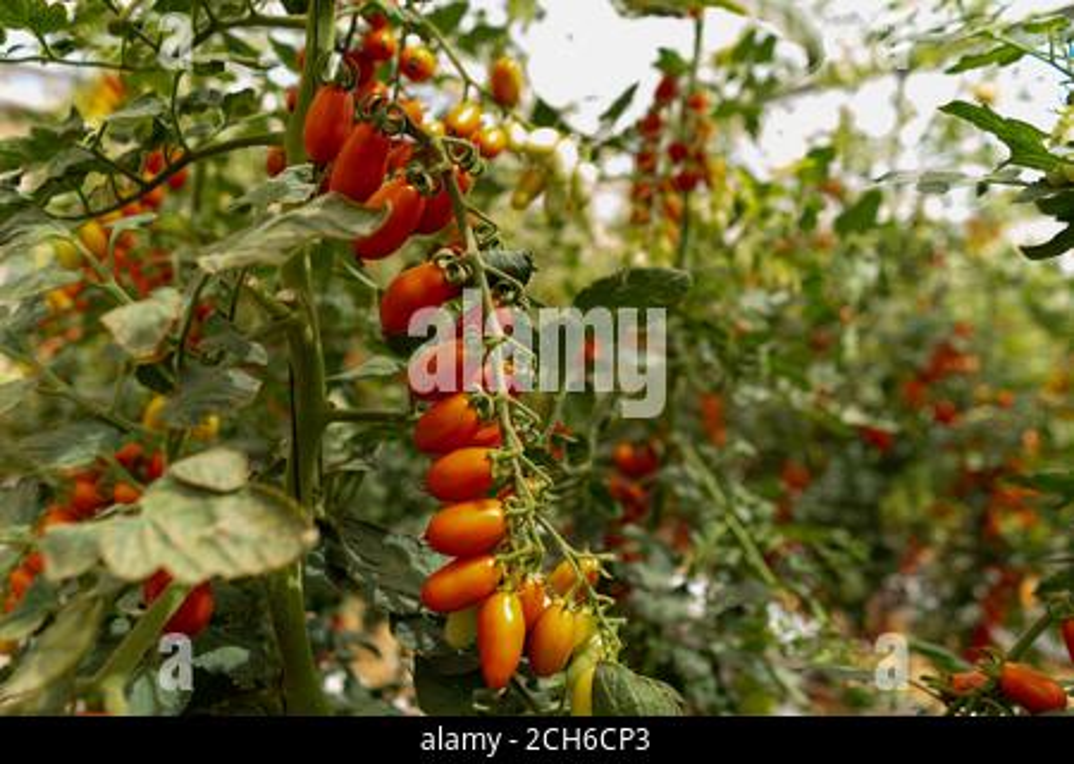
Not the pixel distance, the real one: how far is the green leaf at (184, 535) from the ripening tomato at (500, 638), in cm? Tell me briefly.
approx 16.6 cm
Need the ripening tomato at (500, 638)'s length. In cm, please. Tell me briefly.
4.2 cm.
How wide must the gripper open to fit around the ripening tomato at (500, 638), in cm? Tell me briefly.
roughly 2.0 cm
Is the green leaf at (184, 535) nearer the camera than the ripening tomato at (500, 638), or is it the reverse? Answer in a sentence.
That's the green leaf.
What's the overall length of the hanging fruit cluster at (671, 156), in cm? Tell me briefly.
around 13.4 cm
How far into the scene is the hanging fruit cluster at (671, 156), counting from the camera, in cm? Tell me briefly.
Around 145.6 cm.
